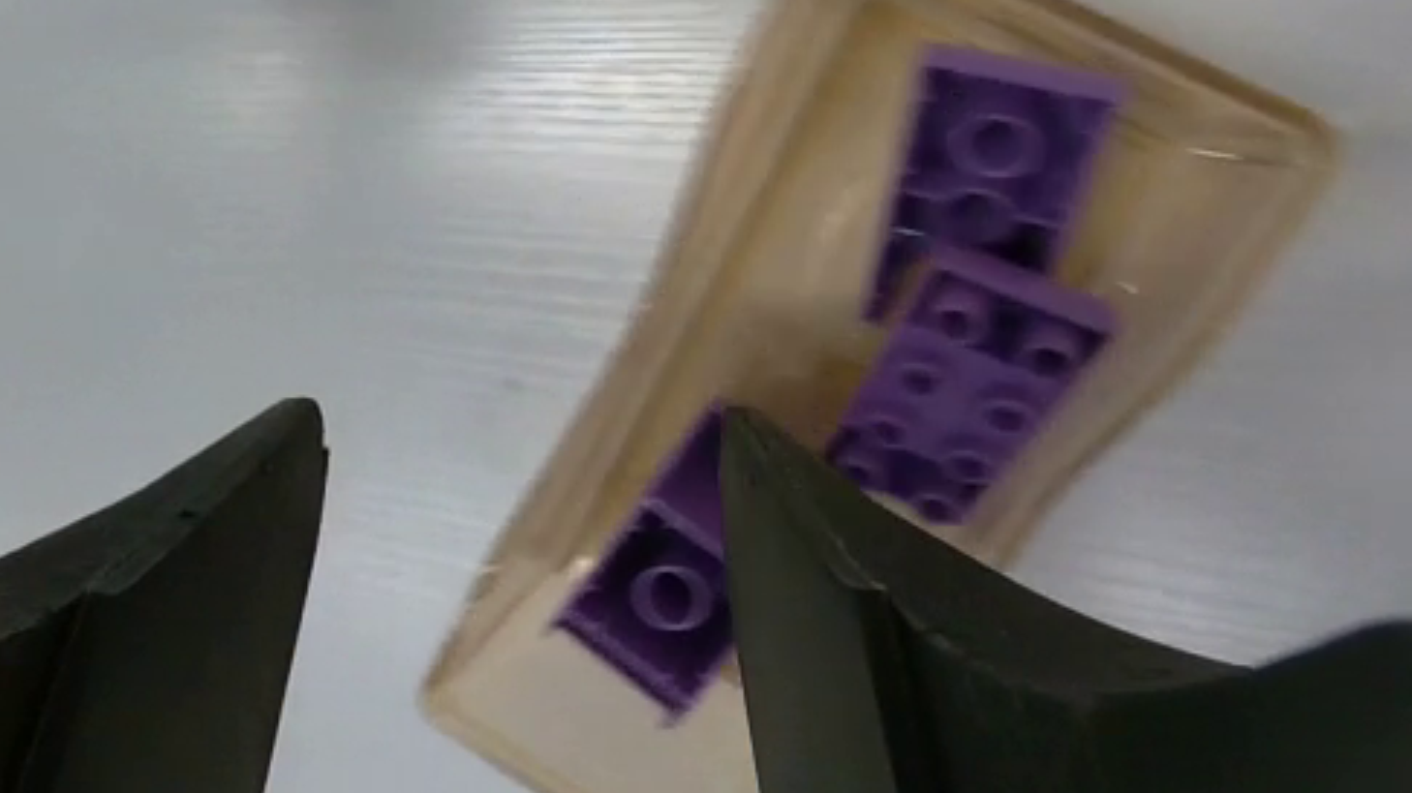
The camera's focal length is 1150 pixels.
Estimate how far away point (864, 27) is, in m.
0.23
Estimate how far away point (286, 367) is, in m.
0.28
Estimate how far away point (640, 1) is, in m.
0.24
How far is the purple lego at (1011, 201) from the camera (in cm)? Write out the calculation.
Physical span ~ 3.0 cm
Endpoints: (901, 176), (1073, 216)
Apparent span = sqrt((1073 - 901)**2 + (216 - 176)**2) = 177 px
Distance = focal length * physical span / apparent span = 1150 * 3.0 / 177 = 19.5 cm
